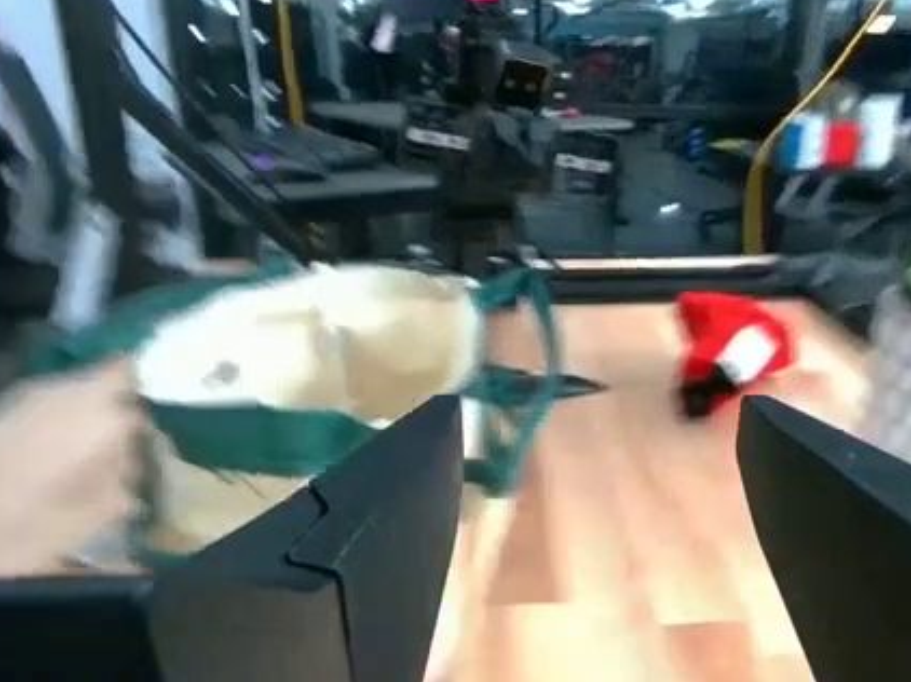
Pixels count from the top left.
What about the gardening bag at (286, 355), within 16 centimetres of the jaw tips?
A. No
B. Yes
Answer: A
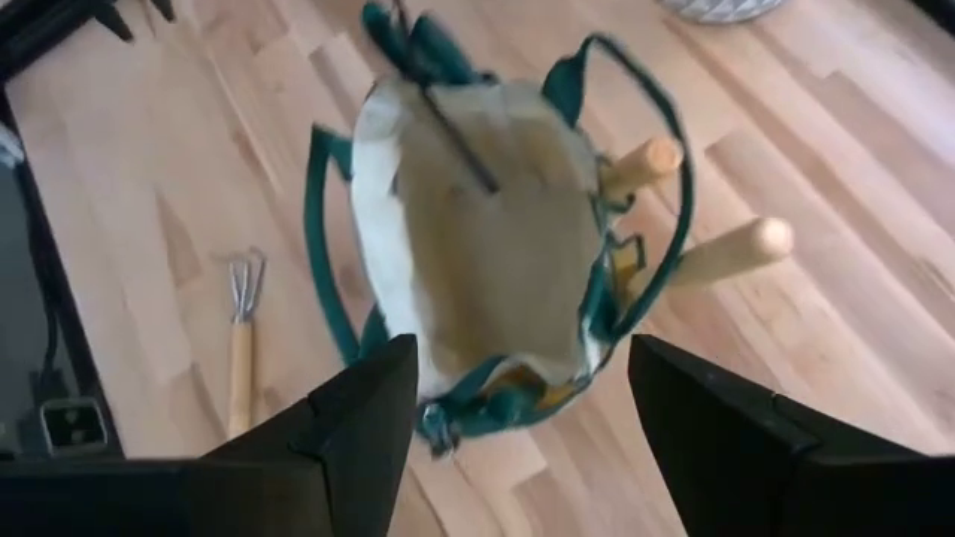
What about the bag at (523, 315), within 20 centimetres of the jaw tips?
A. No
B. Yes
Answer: A
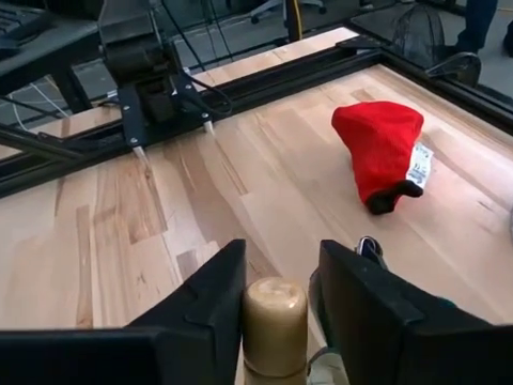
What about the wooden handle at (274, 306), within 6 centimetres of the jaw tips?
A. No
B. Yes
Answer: B
